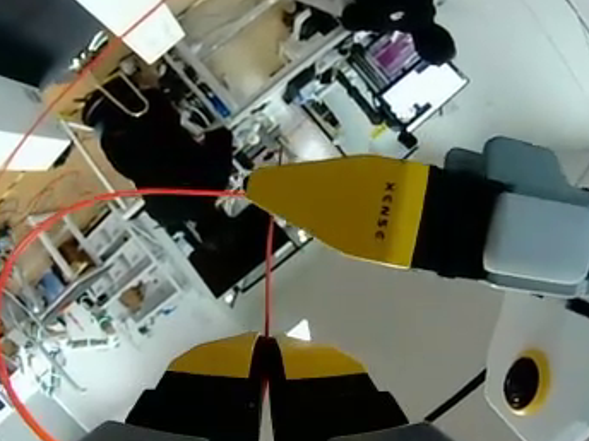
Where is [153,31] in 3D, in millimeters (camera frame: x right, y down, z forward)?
(-155, -207, 338)

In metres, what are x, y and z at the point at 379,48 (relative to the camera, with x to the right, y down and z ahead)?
(0.609, -1.175, 2.257)

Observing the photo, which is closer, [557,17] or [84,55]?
[84,55]

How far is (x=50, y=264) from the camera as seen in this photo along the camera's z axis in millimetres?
4211

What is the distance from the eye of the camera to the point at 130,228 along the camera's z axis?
430.9 centimetres

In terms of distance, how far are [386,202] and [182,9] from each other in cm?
216.1

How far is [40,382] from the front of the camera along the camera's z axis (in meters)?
2.445

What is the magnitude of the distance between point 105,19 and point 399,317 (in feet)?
9.998

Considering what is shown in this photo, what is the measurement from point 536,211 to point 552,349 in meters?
0.075

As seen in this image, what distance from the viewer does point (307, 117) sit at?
5.834 meters

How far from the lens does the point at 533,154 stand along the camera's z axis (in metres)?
0.089

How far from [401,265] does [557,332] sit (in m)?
0.086

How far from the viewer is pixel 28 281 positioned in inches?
153.20

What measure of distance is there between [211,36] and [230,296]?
4547mm

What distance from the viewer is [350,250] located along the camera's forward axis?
0.091 metres

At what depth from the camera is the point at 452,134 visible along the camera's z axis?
4679 millimetres

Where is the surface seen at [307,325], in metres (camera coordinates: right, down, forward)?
(0.155, 1.196, 3.980)

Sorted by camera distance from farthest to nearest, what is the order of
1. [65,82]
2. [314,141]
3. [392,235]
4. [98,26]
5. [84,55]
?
[314,141] > [65,82] > [84,55] > [98,26] > [392,235]

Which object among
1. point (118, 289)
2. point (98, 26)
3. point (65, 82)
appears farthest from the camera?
point (118, 289)

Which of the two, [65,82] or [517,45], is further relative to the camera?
[517,45]

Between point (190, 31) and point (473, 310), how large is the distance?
8.942 ft

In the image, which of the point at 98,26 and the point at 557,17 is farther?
the point at 557,17

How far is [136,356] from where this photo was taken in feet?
15.595
